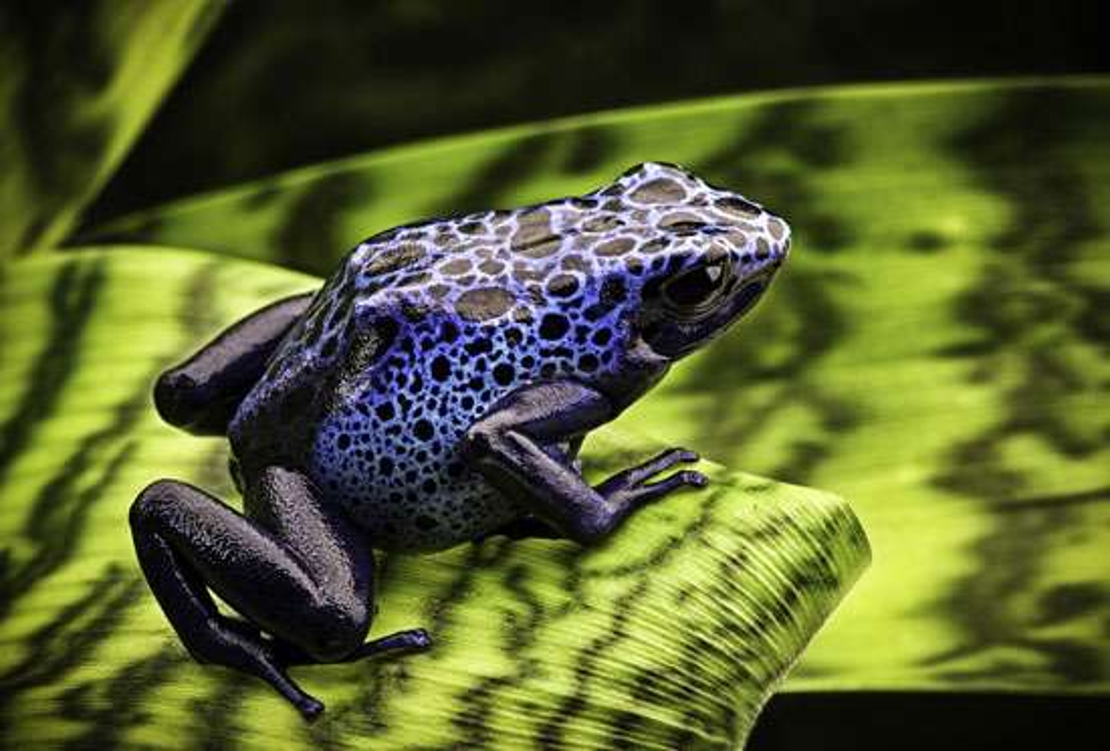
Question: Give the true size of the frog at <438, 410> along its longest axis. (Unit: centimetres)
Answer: 4.2

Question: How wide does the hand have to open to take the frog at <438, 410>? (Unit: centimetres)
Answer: 1.9

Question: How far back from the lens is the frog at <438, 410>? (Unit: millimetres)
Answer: 138

